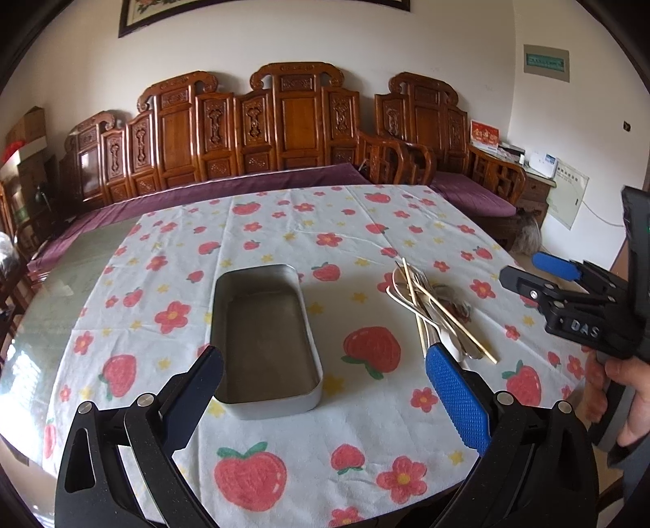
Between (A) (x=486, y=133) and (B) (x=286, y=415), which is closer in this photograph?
(B) (x=286, y=415)

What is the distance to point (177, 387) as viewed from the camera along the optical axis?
7.5 centimetres

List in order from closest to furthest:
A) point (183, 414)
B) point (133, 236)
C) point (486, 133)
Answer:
point (183, 414), point (133, 236), point (486, 133)

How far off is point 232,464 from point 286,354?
0.160 m

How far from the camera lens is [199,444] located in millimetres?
212

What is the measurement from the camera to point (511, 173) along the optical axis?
1065 millimetres

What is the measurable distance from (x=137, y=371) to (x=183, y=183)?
1.260 meters

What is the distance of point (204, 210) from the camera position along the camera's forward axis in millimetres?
647

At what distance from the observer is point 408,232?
0.563 meters

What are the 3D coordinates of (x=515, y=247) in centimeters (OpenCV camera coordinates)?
(135.7, -20.2, 138.6)

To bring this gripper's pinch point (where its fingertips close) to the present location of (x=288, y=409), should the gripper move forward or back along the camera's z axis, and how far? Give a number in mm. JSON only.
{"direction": "forward", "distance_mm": 106}

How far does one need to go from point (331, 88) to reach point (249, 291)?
1297mm

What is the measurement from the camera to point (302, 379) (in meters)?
0.288

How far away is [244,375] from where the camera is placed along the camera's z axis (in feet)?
0.945

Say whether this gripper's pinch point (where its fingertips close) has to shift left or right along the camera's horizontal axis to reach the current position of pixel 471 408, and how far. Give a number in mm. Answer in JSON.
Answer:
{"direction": "right", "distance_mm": 52}

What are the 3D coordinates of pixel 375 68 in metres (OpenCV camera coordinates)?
(0.303, -1.242, 1.089)

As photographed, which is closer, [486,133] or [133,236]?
[133,236]

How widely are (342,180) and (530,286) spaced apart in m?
1.091

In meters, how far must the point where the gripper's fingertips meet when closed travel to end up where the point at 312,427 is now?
0.175

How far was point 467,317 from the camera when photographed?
1.194 feet

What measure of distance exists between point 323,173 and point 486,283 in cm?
99.5

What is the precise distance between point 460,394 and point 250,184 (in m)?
1.213

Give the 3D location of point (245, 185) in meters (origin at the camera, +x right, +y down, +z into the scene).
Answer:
(-0.376, -0.429, 1.088)

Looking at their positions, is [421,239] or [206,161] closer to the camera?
[421,239]

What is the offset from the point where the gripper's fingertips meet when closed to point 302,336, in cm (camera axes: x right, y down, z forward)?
(-3.0, 4.9, 20.7)

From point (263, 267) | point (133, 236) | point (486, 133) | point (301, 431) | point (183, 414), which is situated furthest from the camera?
point (486, 133)

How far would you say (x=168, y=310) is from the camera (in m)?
0.364
